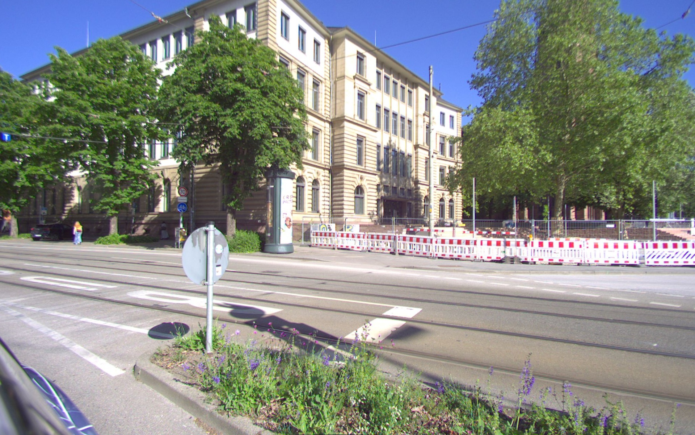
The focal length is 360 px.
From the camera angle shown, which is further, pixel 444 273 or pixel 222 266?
pixel 222 266

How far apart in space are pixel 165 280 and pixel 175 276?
2.81 feet

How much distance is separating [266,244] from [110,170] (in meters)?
15.2

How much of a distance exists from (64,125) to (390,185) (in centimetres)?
2976

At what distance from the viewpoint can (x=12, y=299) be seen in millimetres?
7279

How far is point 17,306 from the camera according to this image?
671 centimetres

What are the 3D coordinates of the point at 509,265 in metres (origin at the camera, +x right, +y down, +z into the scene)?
(6.98, 2.00, 15.02)

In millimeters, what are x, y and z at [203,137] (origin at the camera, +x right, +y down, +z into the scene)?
(-6829, -3786, 17862)

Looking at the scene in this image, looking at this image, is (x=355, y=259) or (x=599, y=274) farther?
(x=355, y=259)

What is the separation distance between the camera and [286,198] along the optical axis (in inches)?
768

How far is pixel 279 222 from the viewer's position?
19.3m

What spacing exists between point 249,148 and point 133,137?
12672 mm

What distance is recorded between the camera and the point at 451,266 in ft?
45.3

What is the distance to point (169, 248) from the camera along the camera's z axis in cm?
2353

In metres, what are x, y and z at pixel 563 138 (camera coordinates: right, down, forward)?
(18.32, -6.25, 29.85)

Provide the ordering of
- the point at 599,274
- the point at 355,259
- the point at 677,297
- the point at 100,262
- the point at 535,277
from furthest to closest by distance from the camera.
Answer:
the point at 355,259 → the point at 100,262 → the point at 599,274 → the point at 535,277 → the point at 677,297

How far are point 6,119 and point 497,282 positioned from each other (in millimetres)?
42129

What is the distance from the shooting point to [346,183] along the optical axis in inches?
1340

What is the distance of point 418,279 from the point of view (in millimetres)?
10424

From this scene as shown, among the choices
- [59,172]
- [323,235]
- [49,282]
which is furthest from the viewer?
[59,172]

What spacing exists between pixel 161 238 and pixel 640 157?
3775 cm

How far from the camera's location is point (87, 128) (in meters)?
24.3

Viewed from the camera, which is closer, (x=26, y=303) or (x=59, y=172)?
(x=26, y=303)
